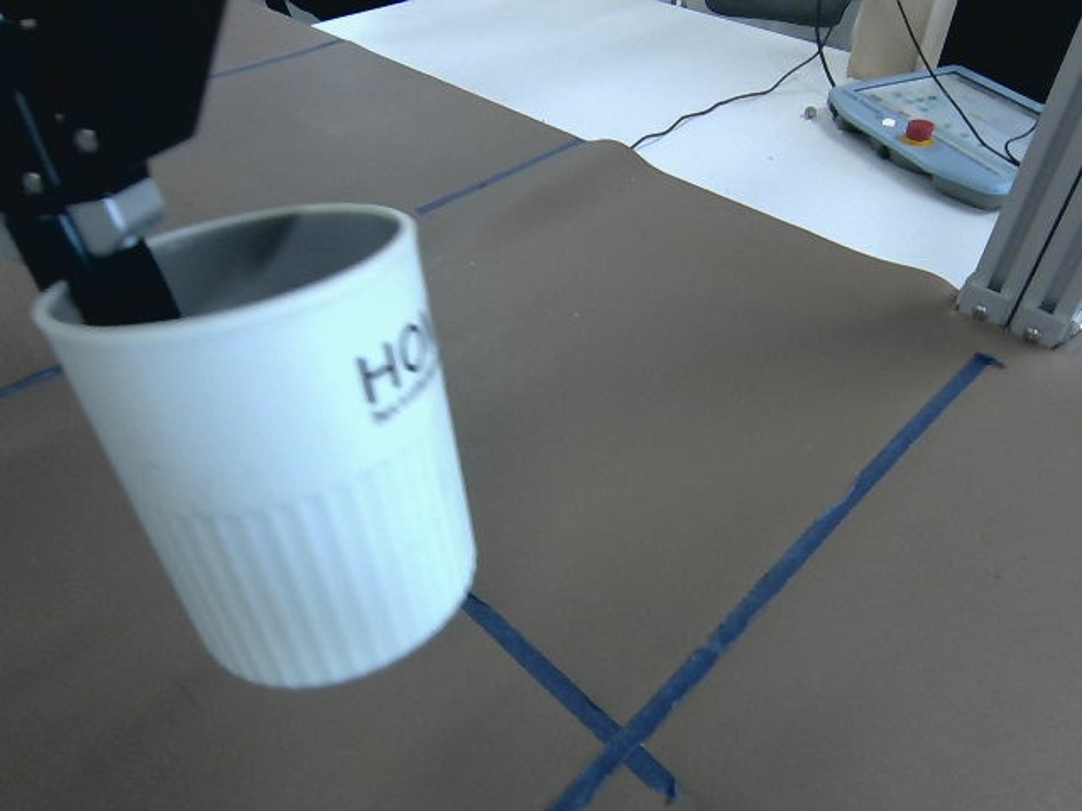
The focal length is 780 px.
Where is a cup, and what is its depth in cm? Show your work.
Location: (273, 423)
Edge pixels: (137, 512), (442, 374)
Apparent size = √((442 − 137)² + (512 − 374)²) = 335 px
Physical size ≈ 8.6 cm
Distance = focal length × physical size / apparent size = 780 × 8.6 / 335 = 20.0 cm
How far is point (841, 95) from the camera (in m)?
0.984
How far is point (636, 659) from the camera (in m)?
0.337
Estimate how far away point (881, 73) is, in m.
1.070
